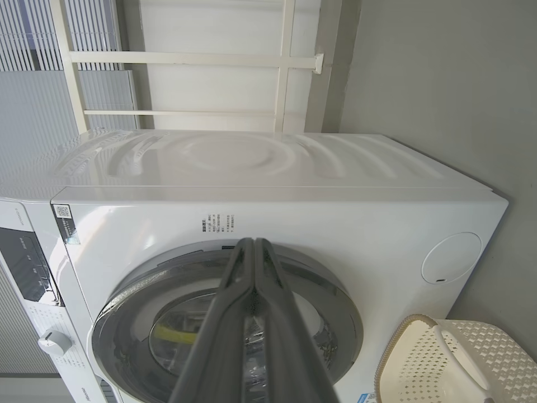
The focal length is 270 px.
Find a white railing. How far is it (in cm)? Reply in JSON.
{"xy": [282, 62], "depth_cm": 100.7}
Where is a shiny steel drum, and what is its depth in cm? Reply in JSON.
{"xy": [152, 315], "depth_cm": 45.5}
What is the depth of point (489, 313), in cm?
43.9
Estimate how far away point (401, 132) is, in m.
0.679
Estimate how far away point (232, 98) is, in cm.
110.6
